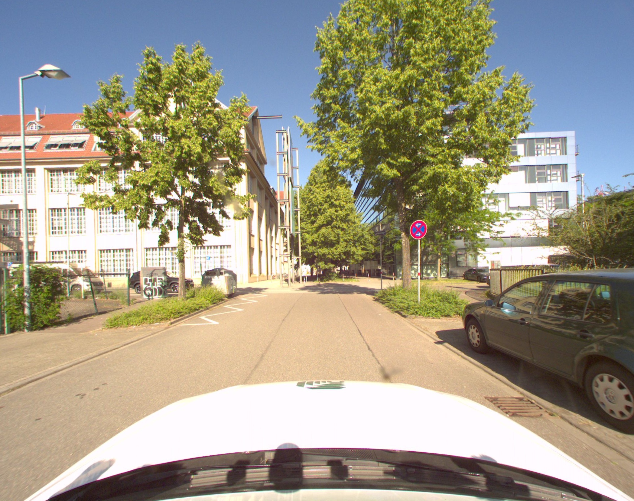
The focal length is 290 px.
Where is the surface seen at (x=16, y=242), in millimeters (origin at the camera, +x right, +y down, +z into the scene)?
(-37011, -970, 36165)

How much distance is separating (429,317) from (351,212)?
27686 mm

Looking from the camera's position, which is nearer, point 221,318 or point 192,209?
point 221,318

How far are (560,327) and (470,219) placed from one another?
28.9m

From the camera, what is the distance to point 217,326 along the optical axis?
27.6 ft

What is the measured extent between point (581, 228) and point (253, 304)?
13332mm

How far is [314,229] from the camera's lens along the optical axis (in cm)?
3375

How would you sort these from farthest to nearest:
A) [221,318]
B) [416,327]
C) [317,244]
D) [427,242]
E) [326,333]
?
1. [317,244]
2. [427,242]
3. [221,318]
4. [416,327]
5. [326,333]

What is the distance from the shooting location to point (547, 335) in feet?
11.3

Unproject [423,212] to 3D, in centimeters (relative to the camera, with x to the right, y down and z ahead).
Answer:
(420, -148, 1168)

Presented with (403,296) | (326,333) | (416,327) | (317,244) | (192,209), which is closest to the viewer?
(326,333)

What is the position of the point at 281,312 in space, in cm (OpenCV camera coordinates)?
(-127, 220, 1039)

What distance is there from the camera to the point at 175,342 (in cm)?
666

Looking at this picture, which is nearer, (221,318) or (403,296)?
(221,318)

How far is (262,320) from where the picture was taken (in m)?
9.08

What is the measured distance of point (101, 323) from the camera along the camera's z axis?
9186mm

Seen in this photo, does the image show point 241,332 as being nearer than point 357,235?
Yes

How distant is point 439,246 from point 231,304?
24034 millimetres

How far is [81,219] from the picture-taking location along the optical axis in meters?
36.6

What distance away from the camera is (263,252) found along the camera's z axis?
47.7 meters

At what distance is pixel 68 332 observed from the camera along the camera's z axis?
7981mm

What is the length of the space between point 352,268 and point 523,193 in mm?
43696

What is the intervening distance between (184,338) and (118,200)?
577 centimetres
